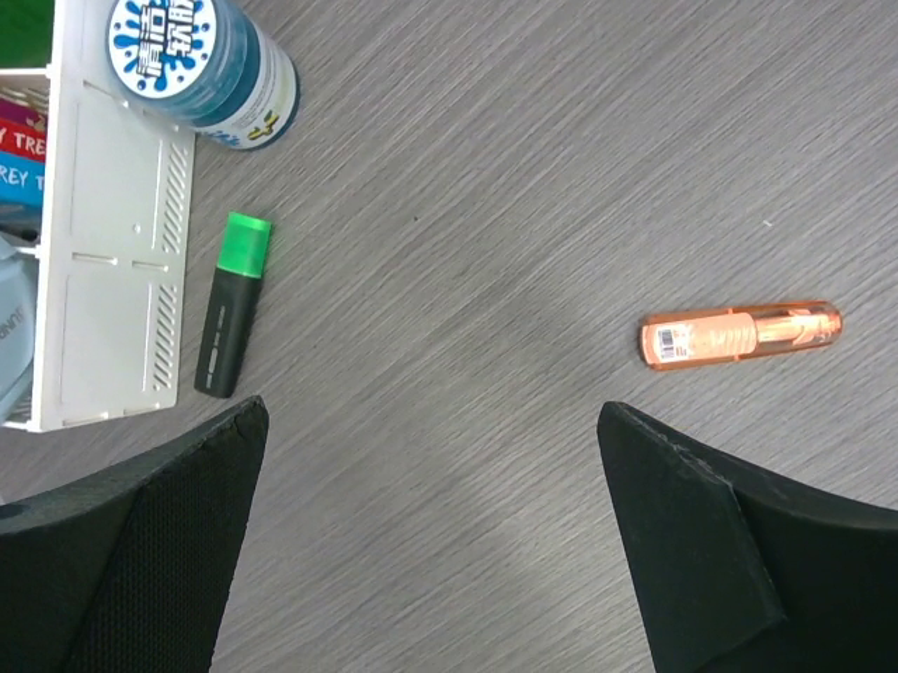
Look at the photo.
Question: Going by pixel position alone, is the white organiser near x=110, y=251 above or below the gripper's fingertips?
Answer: above

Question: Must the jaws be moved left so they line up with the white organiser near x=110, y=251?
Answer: yes

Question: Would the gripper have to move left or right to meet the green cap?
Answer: left

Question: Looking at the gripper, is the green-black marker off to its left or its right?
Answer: left

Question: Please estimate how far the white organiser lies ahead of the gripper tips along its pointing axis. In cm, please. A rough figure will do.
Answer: 13 centimeters

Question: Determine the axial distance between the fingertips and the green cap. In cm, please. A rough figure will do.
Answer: 15 centimeters

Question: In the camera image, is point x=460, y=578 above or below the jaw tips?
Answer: below

